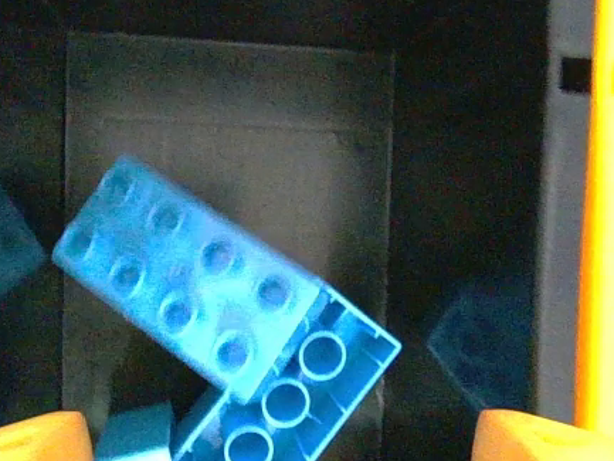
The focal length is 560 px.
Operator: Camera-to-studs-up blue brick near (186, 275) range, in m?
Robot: The depth is 0.13 metres.
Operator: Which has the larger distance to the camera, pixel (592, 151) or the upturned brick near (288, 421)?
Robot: The more distant is the upturned brick near (288, 421).
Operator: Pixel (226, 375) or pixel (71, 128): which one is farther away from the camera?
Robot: Farther: pixel (71, 128)
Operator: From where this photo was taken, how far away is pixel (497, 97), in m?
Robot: 0.12 metres.
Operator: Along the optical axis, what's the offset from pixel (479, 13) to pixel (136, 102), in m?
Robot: Roughly 0.04 metres farther from the camera.
